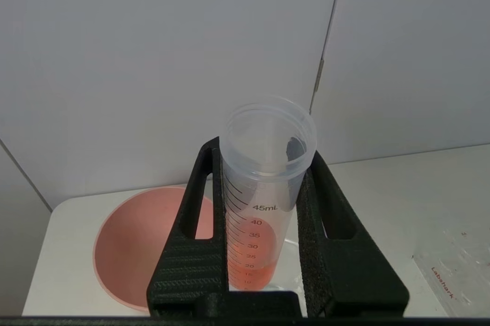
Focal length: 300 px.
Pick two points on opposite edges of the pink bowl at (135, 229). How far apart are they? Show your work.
True size ~ 12.9 cm
Opposite edges: (114, 298), (148, 190)
Size in the image = sqrt((148 - 114)**2 + (298 - 190)**2) = 113 px
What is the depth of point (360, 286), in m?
0.065
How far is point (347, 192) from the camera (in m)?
0.474
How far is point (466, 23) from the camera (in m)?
0.360
